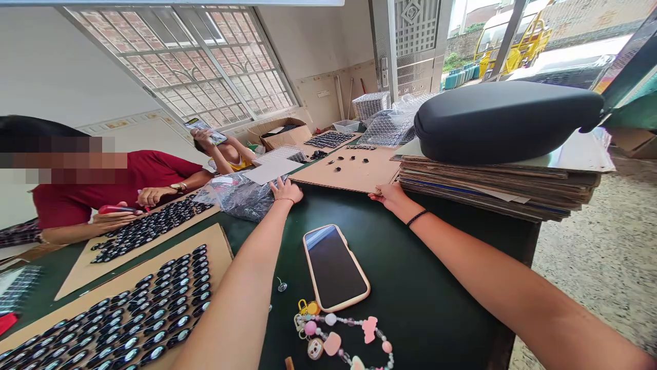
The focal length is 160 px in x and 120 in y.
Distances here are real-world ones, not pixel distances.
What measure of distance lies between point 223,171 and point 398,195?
2.513 feet

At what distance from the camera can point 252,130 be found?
6.205ft

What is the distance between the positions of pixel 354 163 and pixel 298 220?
0.312m

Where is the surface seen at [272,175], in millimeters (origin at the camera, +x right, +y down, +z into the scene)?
(-214, -33, 544)

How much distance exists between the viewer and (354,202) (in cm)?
43.6

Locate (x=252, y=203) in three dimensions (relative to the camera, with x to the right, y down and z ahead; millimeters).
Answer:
(-228, 75, 439)

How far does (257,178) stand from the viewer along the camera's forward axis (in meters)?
0.544

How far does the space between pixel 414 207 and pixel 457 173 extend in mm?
120

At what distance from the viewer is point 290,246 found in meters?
0.365

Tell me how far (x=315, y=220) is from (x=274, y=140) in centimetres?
155.8

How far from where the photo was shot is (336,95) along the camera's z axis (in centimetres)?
250.5

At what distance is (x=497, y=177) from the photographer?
261mm

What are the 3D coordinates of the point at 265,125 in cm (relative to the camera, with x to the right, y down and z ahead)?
(-82.3, -89.6, 190.0)

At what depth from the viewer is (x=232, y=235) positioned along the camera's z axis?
1.371 feet

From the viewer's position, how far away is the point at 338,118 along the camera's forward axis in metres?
2.749

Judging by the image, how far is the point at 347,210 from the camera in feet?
1.369
